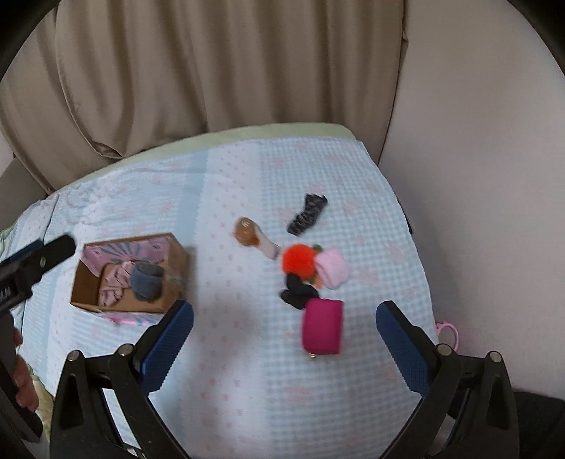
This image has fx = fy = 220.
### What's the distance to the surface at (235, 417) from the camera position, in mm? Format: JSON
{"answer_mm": 299}

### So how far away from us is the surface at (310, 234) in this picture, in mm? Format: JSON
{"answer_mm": 500}

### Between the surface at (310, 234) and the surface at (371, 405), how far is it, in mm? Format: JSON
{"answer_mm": 395}

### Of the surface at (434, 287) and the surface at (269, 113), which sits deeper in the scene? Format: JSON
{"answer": "surface at (269, 113)"}

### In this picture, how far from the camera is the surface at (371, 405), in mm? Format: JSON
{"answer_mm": 292}

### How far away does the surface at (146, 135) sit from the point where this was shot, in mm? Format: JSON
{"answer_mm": 709}

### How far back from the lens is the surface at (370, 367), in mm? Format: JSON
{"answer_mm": 335}

